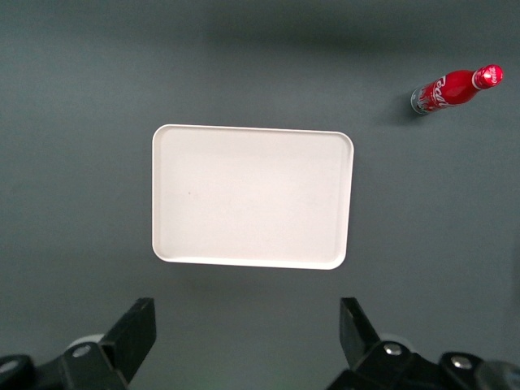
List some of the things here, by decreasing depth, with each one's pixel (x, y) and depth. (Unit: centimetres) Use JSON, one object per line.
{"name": "white rectangular tray", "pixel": [223, 196], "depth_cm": 60.6}
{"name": "red bottle", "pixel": [458, 87], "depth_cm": 44.9}

